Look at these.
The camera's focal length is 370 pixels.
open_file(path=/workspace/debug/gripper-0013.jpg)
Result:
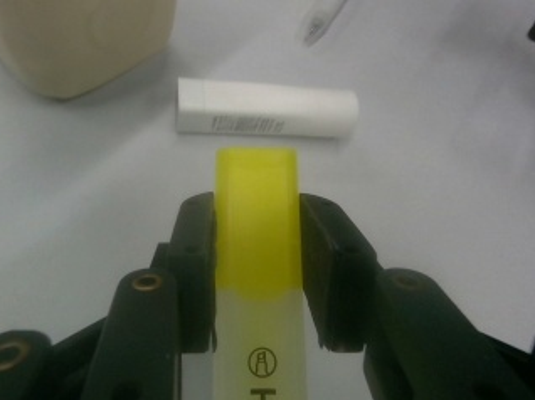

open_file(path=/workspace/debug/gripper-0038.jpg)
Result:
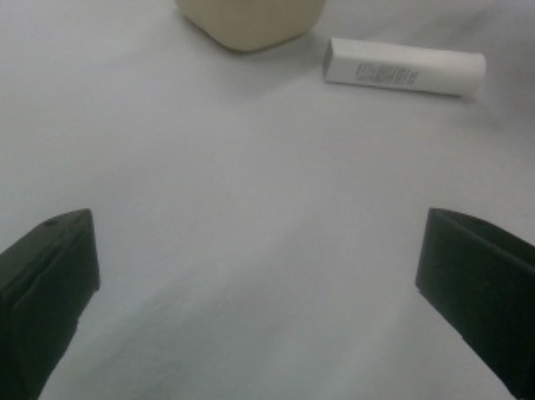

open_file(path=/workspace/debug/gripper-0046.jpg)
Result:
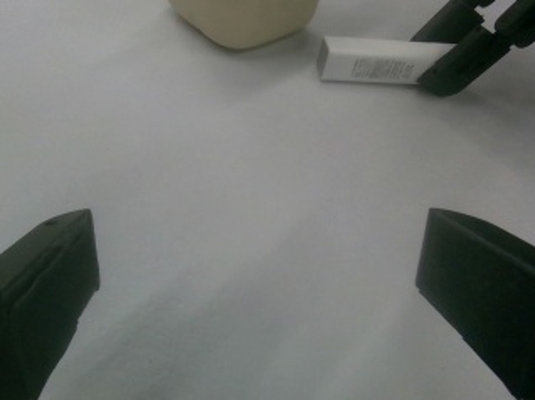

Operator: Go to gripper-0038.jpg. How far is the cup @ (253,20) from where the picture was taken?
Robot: about 20 cm
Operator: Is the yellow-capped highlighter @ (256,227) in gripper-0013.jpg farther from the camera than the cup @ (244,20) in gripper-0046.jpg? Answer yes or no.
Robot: no
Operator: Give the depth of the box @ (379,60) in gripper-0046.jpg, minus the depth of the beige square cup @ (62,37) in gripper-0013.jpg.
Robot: 7 cm
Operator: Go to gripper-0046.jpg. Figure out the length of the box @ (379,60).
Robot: about 6 cm
